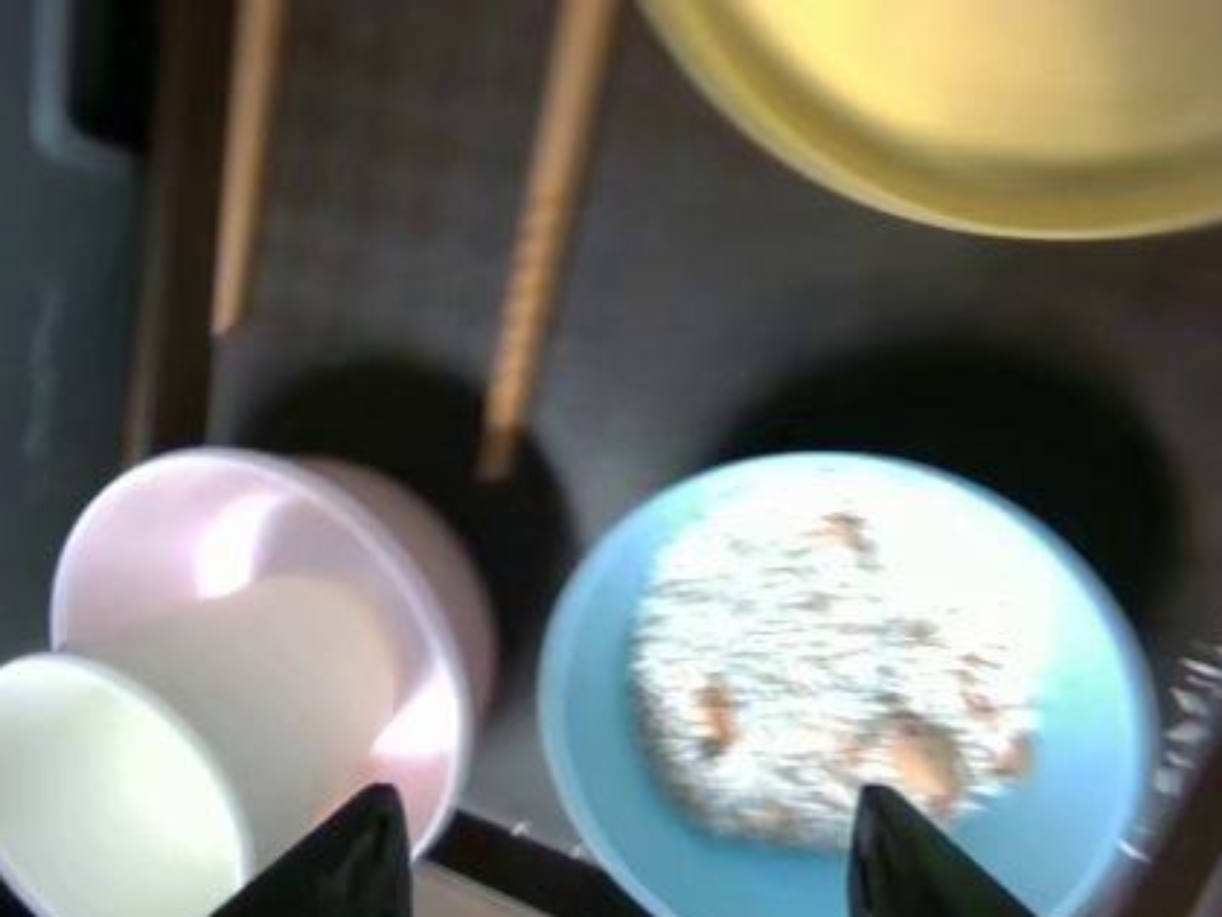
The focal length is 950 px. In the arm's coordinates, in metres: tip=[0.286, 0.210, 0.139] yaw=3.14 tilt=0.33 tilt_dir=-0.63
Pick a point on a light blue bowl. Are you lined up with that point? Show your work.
Light blue bowl: at (752, 898)
Where the gripper would land: (773, 547)
Offset right in the picture ≈ -0.001 m
Offset up in the picture ≈ -0.086 m
Picture right, in the arm's axes = (cos(yaw), sin(yaw)) = (cos(3.14), sin(3.14)) = (-1.000, 0.002)
Picture up, in the arm's axes = (-sin(yaw), cos(yaw)) = (-0.002, -1.000)
Move = offset right × picture right + offset up × picture up = -0.001 × (-1.000, 0.002) + (-0.086) × (-0.002, -1.000) = (0.001, 0.086) m
New position = tip + move = (0.286, 0.210) + (0.001, 0.086) = (0.287, 0.296) m
Length of the move = √(0.001² + 0.086²) = 0.086 m
Lined up (within 0.02 m)? 0.086 ≥ 0.02, so no
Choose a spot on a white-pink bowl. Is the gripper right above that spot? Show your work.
White-pink bowl: at (213, 519)
Where the gripper would land: (773, 547)
Offset right in the picture ≈ -0.155 m
Offset up in the picture ≈ -0.005 m (measured parallel to the ground, though from here the point appears above the landing spot)
Picture right, in the arm's axes = (cos(yaw), sin(yaw)) = (cos(3.14), sin(3.14)) = (-1.000, 0.002)
Picture up, in the arm's axes = (-sin(yaw), cos(yaw)) = (-0.002, -1.000)
Move = offset right × picture right + offset up × picture up = -0.155 × (-1.000, 0.002) + (-0.005) × (-0.002, -1.000) = (0.155, 0.005) m
New position = tip + move = (0.286, 0.210) + (0.155, 0.005) = (0.441, 0.215) m
Length of the move = √(0.155² + 0.005²) = 0.155 m
Lined up (within 0.02 m)? 0.155 ≥ 0.02, so no
